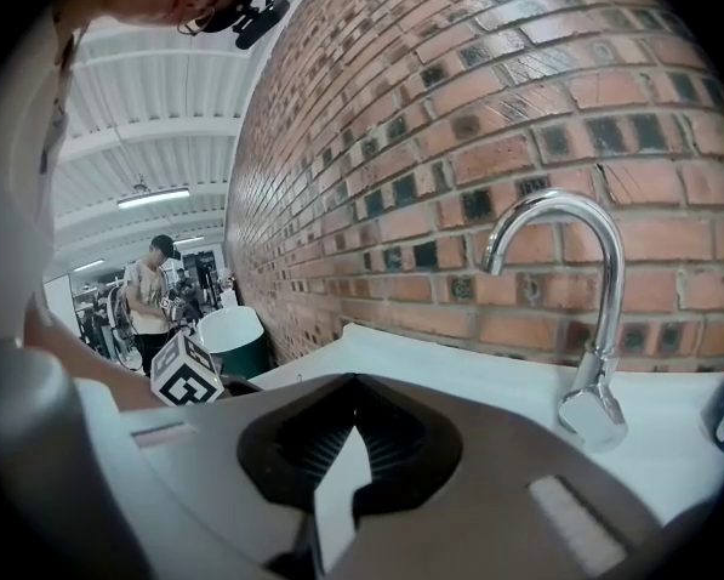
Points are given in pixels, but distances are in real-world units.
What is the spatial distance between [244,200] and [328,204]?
1.423m

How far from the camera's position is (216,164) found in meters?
2.087

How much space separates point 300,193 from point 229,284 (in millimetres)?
3548

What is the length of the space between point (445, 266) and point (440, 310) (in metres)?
0.078

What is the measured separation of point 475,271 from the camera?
0.823ft

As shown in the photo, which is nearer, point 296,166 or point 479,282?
point 479,282

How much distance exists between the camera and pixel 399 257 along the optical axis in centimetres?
35.1

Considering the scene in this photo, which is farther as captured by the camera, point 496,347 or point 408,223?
point 408,223

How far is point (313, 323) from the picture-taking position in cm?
74.6

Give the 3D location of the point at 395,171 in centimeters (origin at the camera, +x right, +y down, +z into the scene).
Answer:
(6.4, -21.8, 30.1)

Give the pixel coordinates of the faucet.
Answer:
(591, 409)

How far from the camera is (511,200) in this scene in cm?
18.9

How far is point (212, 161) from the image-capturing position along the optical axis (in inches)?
78.36

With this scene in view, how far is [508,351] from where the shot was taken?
23.4cm

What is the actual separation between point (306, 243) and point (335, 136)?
1.167 feet

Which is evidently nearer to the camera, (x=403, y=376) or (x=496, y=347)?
(x=496, y=347)

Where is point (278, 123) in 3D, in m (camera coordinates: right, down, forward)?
(-0.370, -0.749, 0.599)

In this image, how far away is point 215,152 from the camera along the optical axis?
1816mm
